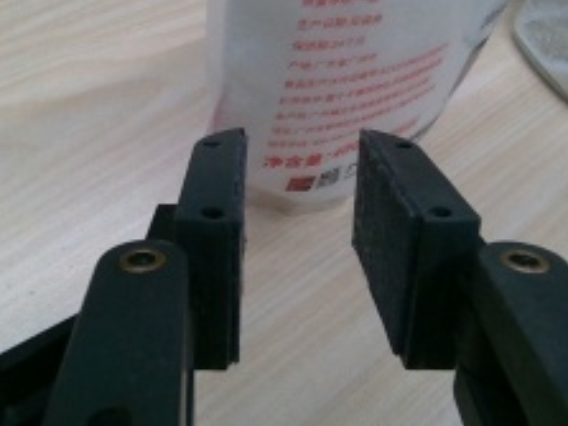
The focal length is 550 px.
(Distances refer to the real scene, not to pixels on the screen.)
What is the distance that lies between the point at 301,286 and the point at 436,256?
10.1 cm

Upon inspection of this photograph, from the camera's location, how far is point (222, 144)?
11.0cm

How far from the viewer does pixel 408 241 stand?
0.272ft

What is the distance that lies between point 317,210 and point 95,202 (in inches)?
2.99

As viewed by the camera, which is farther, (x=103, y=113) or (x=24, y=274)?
(x=103, y=113)

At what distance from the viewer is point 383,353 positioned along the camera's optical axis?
17.4cm

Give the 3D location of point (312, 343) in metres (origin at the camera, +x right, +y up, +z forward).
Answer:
(0.008, -0.039, 0.172)

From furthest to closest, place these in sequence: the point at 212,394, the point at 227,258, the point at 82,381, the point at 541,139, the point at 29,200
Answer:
the point at 541,139
the point at 29,200
the point at 212,394
the point at 227,258
the point at 82,381

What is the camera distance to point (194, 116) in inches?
8.31

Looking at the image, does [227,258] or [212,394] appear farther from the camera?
[212,394]

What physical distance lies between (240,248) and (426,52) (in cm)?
8.7

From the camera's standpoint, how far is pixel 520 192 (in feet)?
0.722

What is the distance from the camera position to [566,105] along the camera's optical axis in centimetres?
25.4

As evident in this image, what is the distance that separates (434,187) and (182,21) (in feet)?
0.601

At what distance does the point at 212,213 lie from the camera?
0.276 feet

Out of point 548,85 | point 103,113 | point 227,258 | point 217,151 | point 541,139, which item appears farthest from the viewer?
point 548,85

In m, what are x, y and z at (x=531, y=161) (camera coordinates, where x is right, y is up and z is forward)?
(0.101, 0.021, 0.230)

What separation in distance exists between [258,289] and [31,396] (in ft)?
0.368

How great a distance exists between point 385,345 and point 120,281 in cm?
12.2

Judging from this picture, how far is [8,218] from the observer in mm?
175

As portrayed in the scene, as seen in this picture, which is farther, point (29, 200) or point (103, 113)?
point (103, 113)

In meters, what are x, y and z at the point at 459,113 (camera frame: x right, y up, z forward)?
(0.075, 0.043, 0.238)

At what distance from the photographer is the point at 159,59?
0.734 feet
